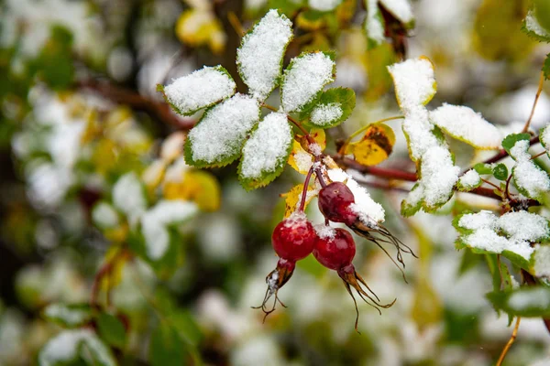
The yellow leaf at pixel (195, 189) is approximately 16 mm in width.
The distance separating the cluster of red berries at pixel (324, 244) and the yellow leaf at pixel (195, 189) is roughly 158 mm.
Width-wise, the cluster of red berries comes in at 35 mm.
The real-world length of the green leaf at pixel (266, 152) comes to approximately 23 mm.
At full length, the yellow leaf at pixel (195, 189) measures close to 29 mm.
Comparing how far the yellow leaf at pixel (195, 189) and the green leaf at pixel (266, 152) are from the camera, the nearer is the green leaf.
